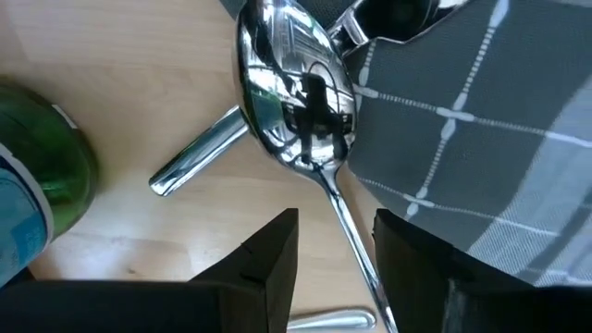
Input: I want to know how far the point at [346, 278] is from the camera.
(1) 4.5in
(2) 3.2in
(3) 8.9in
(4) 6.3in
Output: 4
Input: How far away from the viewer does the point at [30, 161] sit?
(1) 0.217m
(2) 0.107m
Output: 2
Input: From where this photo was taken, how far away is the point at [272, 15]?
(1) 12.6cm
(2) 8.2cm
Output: 2
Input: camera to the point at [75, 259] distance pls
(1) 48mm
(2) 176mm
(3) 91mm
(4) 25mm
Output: 2
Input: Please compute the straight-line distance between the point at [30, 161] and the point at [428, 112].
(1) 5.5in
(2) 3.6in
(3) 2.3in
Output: 1
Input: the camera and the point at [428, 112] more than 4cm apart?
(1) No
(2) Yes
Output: 2
